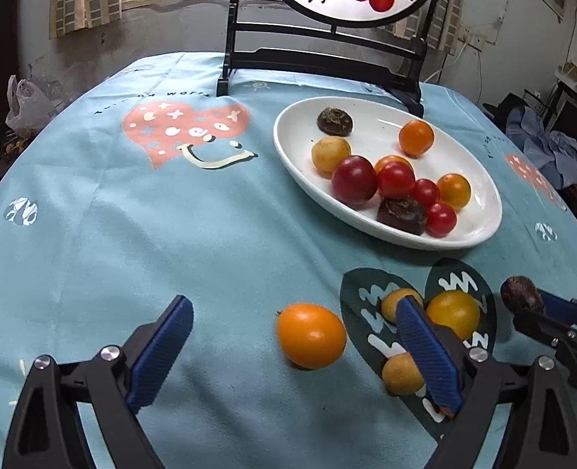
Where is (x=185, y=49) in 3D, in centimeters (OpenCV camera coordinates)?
(-41.5, -72.1, 83.8)

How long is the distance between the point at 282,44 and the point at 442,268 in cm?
101.9

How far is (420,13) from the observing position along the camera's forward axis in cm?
60.5

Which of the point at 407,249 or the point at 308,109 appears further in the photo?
the point at 308,109

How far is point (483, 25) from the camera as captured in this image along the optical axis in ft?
2.378

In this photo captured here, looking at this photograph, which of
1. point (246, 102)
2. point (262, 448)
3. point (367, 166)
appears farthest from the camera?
point (246, 102)

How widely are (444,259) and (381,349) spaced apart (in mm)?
107

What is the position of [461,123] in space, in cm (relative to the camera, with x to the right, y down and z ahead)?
(34.6, -21.9, 43.3)

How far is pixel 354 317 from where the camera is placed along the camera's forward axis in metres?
0.165

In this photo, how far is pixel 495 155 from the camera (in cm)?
36.3

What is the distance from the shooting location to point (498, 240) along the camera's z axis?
0.236 meters

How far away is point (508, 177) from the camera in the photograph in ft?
1.043

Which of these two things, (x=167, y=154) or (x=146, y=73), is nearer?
(x=167, y=154)

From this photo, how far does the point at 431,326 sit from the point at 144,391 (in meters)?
0.099

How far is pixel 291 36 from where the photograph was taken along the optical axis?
33.19 inches

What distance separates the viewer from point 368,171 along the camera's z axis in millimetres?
202

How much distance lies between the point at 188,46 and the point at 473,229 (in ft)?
3.652

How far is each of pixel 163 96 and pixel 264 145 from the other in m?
0.193

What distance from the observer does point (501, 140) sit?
41.4cm

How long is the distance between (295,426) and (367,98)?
0.481 meters

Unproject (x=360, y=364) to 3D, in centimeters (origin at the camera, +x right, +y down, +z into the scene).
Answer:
(4.3, 7.9, 14.8)

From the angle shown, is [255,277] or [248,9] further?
[248,9]

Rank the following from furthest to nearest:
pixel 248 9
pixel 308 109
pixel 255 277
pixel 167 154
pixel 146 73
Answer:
pixel 248 9
pixel 146 73
pixel 308 109
pixel 167 154
pixel 255 277
